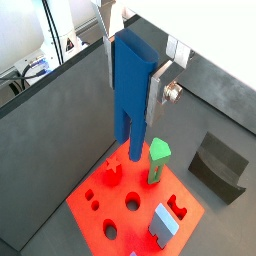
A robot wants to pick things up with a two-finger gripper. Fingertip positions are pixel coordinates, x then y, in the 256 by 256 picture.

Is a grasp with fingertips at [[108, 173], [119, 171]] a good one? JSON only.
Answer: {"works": false, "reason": "too_narrow"}

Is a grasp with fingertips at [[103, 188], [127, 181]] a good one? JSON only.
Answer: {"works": false, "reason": "slips"}

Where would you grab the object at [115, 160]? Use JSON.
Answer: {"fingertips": [[102, 175], [125, 169]]}

